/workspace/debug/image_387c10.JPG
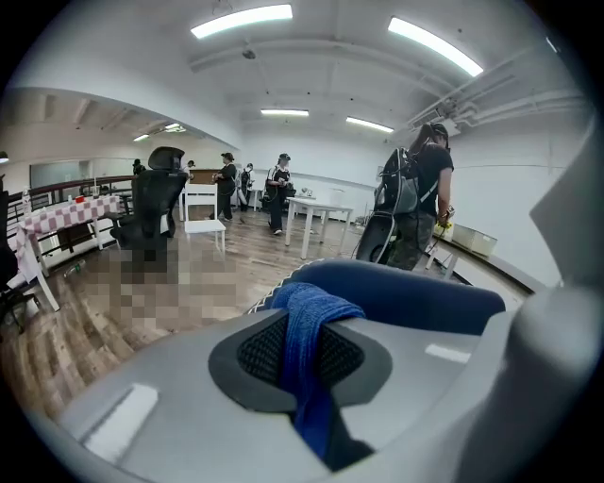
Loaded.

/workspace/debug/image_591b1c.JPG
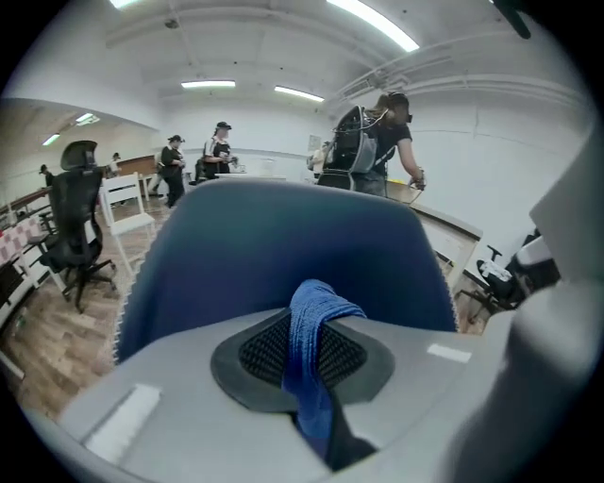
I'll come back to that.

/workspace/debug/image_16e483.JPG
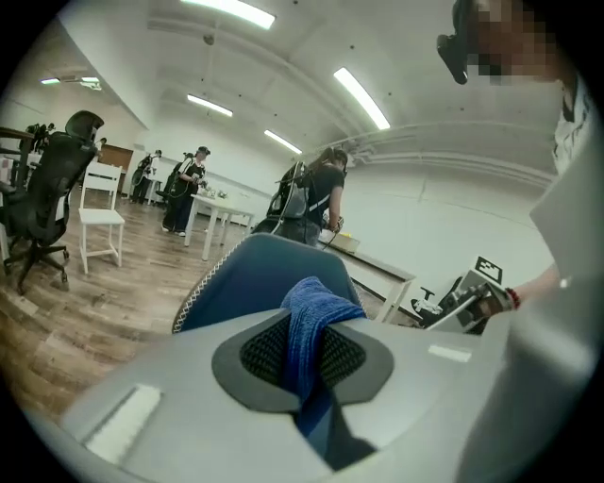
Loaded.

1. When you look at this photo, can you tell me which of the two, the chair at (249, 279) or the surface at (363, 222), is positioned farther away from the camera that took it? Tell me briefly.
Looks like the surface at (363, 222).
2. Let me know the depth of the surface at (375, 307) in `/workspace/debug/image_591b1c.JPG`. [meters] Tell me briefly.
Close to 0.14 meters.
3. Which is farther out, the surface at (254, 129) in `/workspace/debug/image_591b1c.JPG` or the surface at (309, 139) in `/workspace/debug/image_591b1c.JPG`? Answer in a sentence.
I'd go with the surface at (309, 139) in `/workspace/debug/image_591b1c.JPG`.
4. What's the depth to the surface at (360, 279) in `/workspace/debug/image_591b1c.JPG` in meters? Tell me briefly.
Approximately 0.14 meters.
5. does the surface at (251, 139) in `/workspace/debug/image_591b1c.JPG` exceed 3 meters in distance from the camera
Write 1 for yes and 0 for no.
1
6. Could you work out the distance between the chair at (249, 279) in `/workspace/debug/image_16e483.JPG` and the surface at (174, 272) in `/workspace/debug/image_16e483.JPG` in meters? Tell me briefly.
Somewhere around 1.52 meters.
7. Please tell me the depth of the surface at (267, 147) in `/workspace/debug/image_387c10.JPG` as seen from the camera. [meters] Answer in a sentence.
Its depth is about 4.39 meters.
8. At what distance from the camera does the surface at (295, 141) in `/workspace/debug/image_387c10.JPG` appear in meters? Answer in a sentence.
It's roughly 4.29 meters from the lens.
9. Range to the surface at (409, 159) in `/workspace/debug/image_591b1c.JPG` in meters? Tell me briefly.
Roughly 0.68 meters.
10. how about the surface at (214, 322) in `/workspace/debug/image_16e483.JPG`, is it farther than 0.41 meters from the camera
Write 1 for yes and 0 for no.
0
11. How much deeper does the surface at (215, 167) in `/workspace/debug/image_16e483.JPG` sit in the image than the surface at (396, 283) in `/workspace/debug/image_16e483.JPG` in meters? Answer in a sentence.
Depth difference is 3.11 meters.
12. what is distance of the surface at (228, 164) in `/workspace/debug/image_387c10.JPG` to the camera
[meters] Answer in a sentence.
It's 2.73 meters away.
